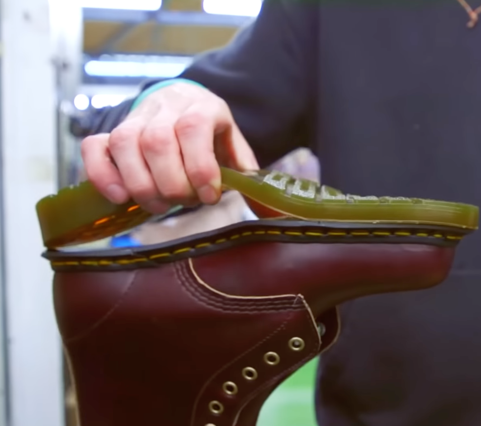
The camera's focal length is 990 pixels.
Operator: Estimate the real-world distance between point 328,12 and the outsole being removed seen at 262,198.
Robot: 31.8 centimetres
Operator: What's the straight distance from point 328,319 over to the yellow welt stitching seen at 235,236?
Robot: 9.9 centimetres
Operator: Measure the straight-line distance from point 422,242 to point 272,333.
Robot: 11.5 centimetres
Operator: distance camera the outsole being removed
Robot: 65.5 centimetres
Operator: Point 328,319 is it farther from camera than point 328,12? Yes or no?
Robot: no
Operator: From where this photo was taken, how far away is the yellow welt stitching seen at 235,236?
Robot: 64.6 centimetres
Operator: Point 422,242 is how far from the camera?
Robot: 62.5 centimetres
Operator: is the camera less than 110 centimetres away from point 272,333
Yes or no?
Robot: yes
